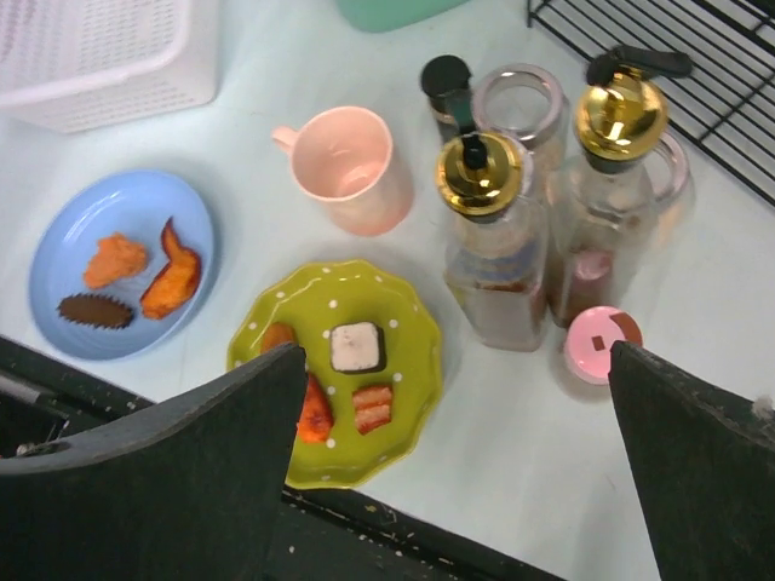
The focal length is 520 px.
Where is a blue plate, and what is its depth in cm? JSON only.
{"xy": [127, 205], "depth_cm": 53.7}
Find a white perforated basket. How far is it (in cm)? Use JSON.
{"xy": [124, 47], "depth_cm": 60.7}
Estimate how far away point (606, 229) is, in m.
0.258
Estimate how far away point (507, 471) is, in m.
0.418
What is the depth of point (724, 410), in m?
0.093
